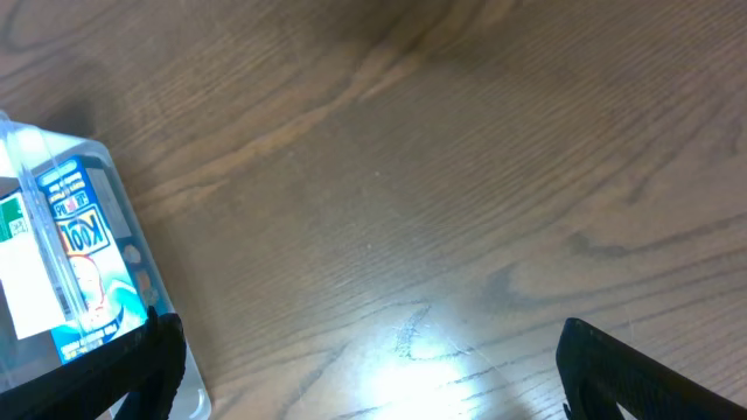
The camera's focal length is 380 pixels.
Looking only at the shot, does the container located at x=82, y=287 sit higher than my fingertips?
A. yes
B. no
A. yes
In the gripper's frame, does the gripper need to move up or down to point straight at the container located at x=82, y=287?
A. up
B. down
B. down
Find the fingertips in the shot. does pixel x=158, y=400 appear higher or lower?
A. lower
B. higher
A. lower
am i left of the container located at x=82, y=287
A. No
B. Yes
A. No
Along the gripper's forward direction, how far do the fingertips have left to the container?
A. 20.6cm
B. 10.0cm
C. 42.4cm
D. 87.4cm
A. 20.6cm
